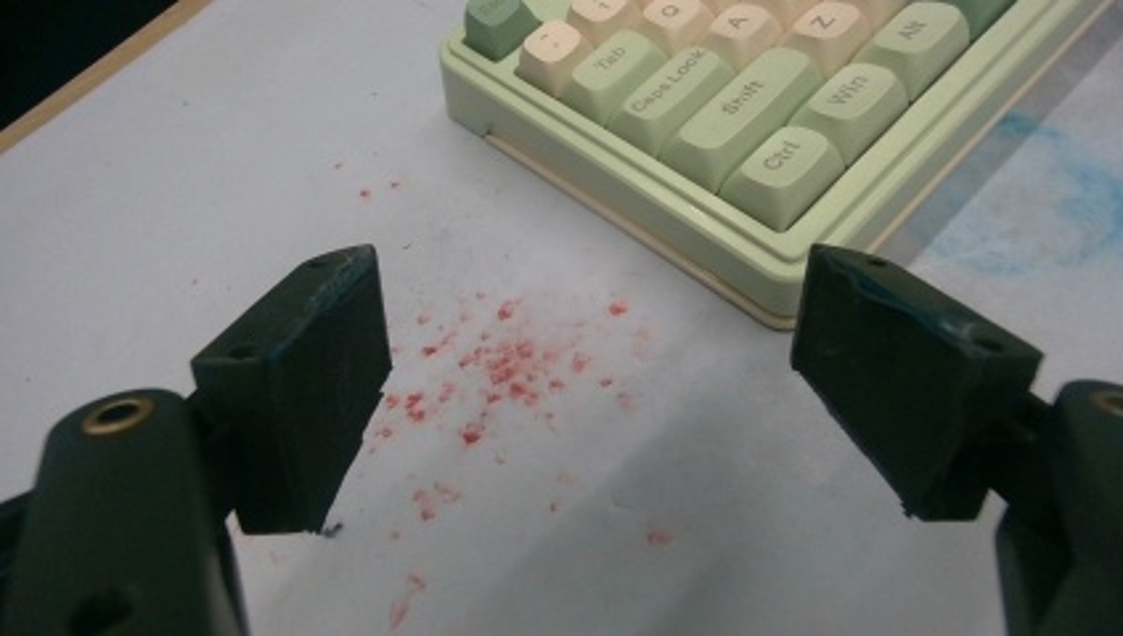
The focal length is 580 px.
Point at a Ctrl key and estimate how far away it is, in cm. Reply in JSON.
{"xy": [785, 176], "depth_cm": 12.3}
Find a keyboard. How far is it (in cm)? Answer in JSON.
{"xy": [753, 125], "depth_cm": 13.3}
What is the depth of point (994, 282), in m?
0.13
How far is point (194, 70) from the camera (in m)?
0.30
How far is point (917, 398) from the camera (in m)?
0.08
